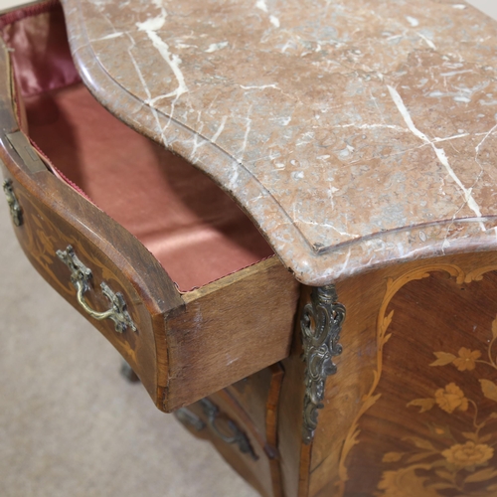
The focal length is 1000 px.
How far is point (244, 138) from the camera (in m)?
0.980
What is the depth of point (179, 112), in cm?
101.9
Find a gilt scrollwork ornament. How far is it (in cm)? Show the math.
Pixel: (320, 350)
Edge pixels: (306, 443), (326, 286)
Size in the image = √((326 - 306)² + (443 - 286)²) = 158 px
True size ≈ 14.9 cm
Depth = focal length × true size / size in the image = 1000 × 14.9 / 158 = 94.3 cm
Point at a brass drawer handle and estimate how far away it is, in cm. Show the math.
Pixel: (83, 286)
Edge pixels: (58, 250), (133, 330)
Size in the image = √((133 - 58)² + (330 - 250)²) = 110 px
True size ≈ 10.9 cm
Depth = focal length × true size / size in the image = 1000 × 10.9 / 110 = 99.1 cm
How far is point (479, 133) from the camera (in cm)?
97.7
